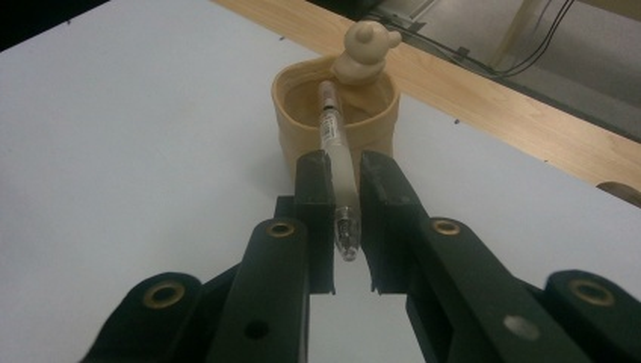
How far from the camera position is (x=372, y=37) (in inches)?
7.45

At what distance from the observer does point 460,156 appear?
0.892 ft

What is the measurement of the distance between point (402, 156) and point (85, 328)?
0.25 m

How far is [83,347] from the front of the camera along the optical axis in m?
0.19

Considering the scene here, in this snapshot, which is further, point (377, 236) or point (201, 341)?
point (377, 236)

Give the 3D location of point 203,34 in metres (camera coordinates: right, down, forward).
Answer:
(-0.127, -0.161, 0.357)

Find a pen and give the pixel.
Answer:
[337, 162]

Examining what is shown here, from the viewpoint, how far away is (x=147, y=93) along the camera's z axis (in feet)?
1.00

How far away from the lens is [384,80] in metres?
0.21

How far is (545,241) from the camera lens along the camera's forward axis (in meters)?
0.23

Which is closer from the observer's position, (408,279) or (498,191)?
(408,279)

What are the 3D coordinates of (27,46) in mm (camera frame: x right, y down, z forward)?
(-302, -140, 339)

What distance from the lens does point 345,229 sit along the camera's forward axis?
0.09 metres

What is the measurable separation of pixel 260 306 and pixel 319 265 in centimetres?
3.0

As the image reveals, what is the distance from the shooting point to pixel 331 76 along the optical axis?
223mm

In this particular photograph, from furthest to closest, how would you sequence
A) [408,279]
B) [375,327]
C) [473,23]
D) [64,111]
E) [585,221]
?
[473,23], [64,111], [585,221], [375,327], [408,279]

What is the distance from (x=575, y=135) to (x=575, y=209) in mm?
118

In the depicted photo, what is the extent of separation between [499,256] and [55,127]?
367mm
